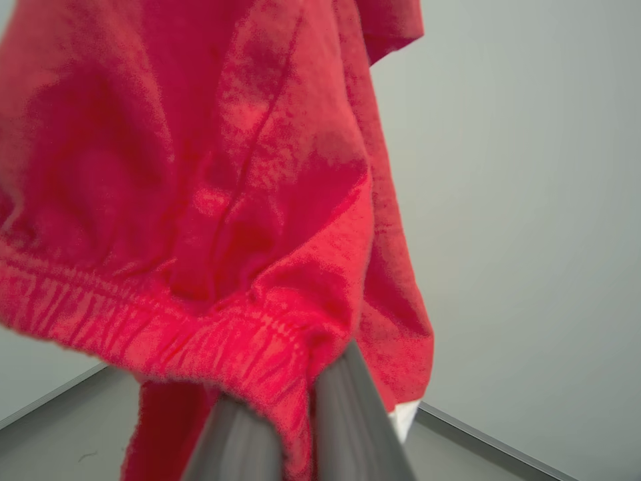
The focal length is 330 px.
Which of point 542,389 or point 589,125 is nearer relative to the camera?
point 589,125

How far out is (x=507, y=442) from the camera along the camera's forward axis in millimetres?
562

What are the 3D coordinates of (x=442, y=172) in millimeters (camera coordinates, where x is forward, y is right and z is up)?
(494, 176, 100)

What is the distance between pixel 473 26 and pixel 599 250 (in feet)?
1.065

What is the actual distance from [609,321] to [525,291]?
10.2 cm

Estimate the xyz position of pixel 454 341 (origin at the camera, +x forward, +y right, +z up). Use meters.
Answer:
(0.560, 0.219, -0.167)

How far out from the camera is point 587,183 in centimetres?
42.5

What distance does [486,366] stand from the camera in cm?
54.6

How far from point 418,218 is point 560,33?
0.276m

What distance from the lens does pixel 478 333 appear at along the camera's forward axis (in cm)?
53.9

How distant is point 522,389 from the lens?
0.529m

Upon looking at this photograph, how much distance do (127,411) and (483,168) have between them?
751 mm

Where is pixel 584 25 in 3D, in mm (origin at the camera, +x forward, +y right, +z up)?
(370, 291, 237)

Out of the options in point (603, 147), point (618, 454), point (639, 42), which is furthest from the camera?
point (618, 454)

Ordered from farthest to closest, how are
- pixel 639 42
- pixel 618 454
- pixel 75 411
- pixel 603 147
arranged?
pixel 75 411 → pixel 618 454 → pixel 603 147 → pixel 639 42

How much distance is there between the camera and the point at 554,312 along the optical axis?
1.583 ft

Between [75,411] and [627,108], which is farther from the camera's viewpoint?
[75,411]

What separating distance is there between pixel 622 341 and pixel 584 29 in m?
0.392

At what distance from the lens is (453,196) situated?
49.9 cm

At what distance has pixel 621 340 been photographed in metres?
0.455

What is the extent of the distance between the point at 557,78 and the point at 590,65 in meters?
0.032

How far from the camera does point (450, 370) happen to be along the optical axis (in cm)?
57.7
